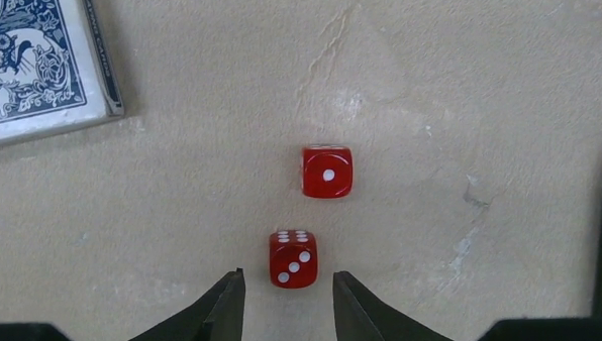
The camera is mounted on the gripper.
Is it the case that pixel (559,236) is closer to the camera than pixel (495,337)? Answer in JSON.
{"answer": false}
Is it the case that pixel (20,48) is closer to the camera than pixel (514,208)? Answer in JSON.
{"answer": true}
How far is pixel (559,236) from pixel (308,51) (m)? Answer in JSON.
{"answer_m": 0.13}
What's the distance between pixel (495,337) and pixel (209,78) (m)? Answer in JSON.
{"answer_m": 0.14}
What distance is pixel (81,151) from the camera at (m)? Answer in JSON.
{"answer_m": 0.16}
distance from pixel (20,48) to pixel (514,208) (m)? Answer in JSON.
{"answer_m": 0.19}
